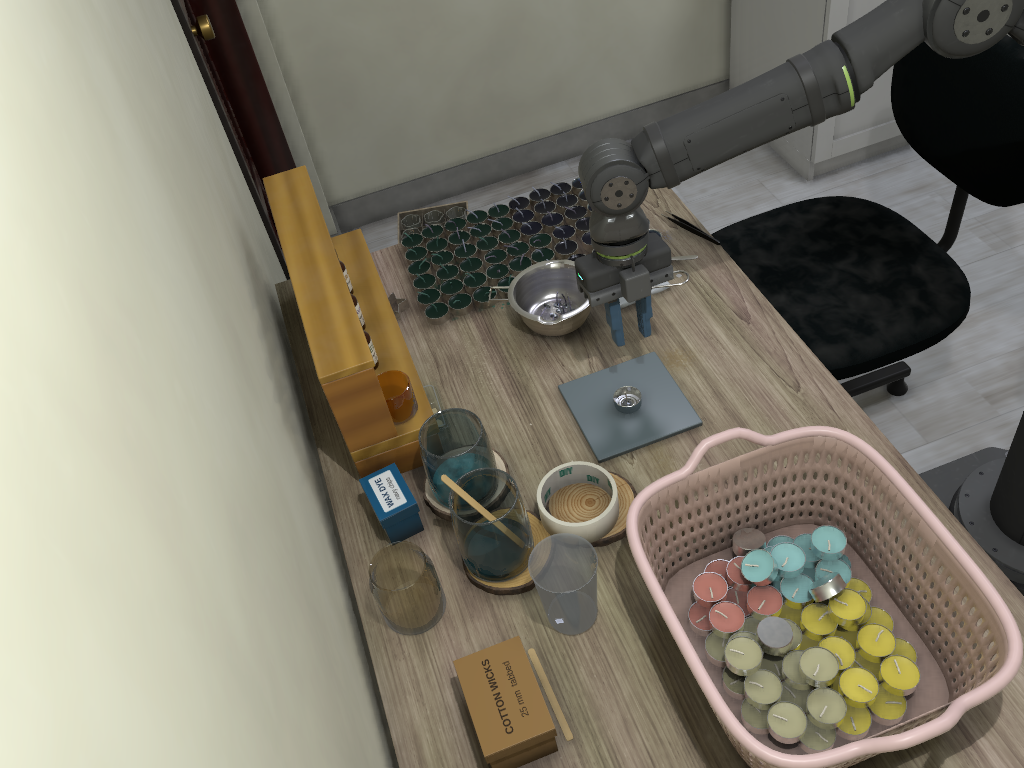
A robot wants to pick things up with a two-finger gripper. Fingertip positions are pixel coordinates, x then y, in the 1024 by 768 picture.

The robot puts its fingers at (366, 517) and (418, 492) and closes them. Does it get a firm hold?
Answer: Yes

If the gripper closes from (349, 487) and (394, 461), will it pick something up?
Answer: No

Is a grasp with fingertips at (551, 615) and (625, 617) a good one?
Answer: No

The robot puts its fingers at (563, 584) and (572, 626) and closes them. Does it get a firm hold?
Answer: Yes

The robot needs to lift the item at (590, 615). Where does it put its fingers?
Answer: [[531, 609], [608, 588]]

